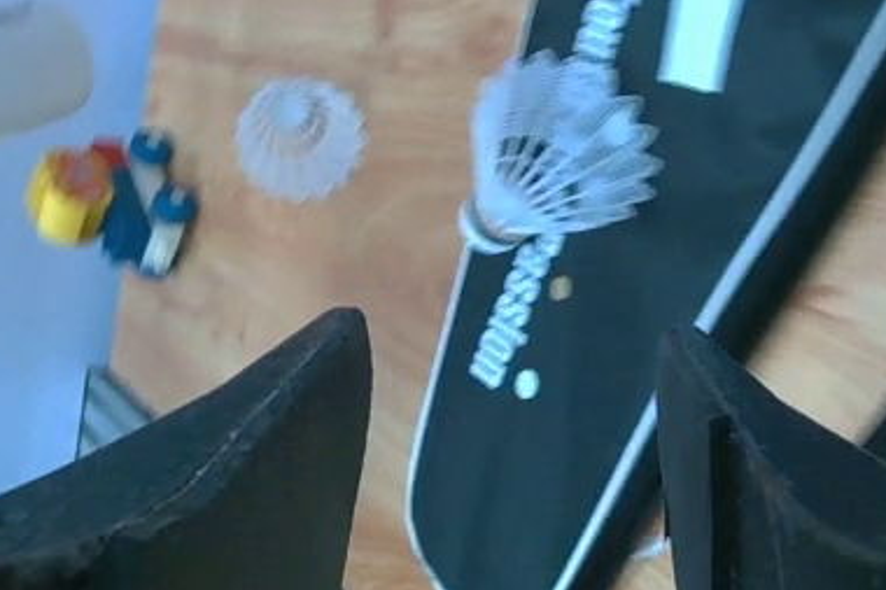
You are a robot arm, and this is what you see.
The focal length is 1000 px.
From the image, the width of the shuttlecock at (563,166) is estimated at 2.3 inches.
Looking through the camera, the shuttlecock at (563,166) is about 13.3 inches away.
